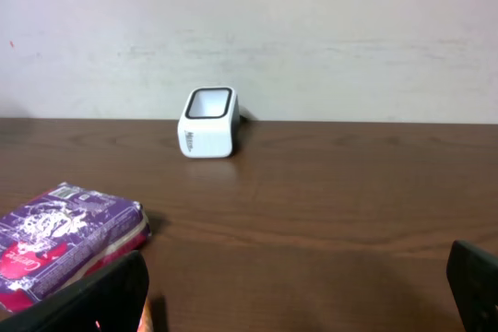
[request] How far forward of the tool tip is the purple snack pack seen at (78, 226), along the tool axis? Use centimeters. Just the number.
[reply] 15.7
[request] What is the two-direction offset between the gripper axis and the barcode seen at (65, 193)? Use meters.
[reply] 0.254 left; 0.096 down
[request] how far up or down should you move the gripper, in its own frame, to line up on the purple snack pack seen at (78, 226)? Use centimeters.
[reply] 9.8 down
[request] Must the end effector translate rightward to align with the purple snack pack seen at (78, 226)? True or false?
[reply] False.
